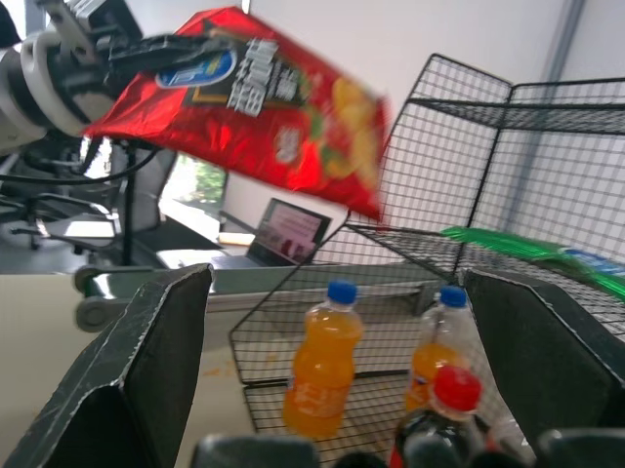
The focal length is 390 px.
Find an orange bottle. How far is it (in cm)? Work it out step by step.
Pixel: (322, 375)
Opposite edges: (296, 351), (353, 365)
Apparent span = √((353 - 296)² + (365 - 351)²) = 59 px
Real span ≈ 5.6 cm
Depth = focal length × real span / apparent span = 390 × 5.6 / 59 = 37.0 cm
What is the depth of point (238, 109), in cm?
23.3
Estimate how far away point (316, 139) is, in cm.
25.2
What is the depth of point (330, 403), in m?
0.359
